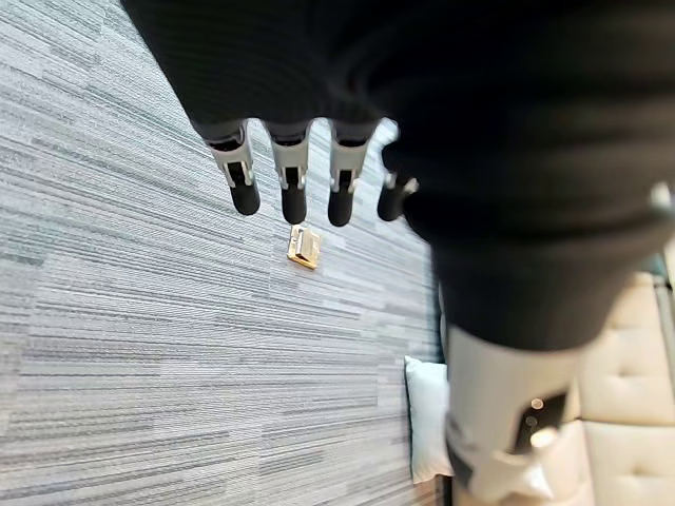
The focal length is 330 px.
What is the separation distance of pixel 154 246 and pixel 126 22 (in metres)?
0.447

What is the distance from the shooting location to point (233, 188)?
6.43 inches

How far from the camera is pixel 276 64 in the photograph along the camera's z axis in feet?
0.235

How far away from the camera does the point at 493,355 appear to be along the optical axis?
0.214 ft

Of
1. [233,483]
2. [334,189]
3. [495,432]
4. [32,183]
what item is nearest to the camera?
[495,432]

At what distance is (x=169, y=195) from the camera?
673mm

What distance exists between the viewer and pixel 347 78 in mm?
68

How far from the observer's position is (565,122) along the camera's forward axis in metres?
0.048

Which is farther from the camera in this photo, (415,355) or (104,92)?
(415,355)

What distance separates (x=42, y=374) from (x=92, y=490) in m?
0.207

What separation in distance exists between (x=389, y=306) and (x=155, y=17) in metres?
1.118

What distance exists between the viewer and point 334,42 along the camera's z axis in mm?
60

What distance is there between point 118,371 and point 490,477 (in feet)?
2.193

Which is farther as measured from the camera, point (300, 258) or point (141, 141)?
point (300, 258)

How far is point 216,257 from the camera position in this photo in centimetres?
73.3

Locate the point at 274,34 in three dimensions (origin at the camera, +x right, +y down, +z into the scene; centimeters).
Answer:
(-1.3, -4.6, 6.4)

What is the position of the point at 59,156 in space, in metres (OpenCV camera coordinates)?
(-0.477, -0.196, 0.555)

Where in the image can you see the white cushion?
(424, 421)
